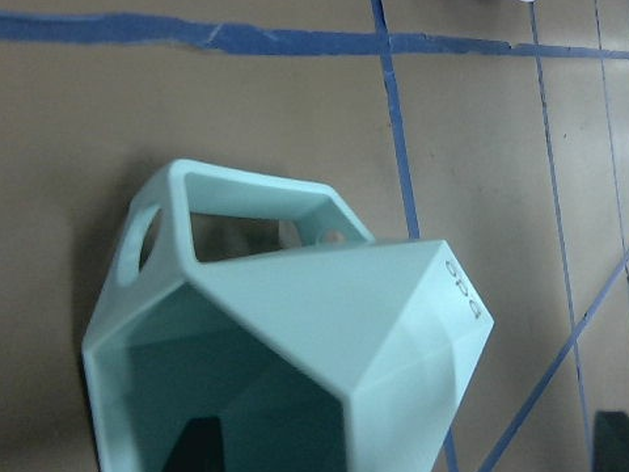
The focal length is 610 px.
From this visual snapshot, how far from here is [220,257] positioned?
19.4 cm

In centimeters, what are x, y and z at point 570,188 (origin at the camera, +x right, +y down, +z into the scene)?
(22.5, -4.2, 52.0)

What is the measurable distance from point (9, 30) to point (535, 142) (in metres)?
0.388

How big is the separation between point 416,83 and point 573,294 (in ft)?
0.969

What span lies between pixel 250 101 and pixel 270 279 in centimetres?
9.0

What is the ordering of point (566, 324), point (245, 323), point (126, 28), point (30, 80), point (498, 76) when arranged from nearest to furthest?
point (245, 323) < point (30, 80) < point (126, 28) < point (498, 76) < point (566, 324)

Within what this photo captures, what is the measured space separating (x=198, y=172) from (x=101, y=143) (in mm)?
26

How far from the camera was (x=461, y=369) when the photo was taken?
0.172m

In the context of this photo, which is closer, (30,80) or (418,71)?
(30,80)

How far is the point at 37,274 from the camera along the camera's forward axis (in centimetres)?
14.8

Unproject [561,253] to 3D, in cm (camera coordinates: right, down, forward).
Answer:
(20.2, 1.5, 48.7)

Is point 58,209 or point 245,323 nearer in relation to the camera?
point 245,323

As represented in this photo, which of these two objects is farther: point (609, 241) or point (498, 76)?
point (609, 241)

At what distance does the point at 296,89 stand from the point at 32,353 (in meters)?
0.129

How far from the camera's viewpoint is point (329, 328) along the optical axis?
0.428 feet

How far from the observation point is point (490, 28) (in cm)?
39.0

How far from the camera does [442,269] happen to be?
18.9 centimetres

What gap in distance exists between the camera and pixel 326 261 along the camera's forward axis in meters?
0.156

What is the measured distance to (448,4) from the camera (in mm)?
338

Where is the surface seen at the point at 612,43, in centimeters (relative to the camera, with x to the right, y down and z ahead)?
(36.3, -23.4, 70.9)

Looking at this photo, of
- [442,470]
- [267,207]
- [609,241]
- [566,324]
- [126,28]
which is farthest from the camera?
[609,241]

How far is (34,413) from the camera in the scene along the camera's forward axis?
0.147 m

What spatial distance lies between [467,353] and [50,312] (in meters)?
0.111
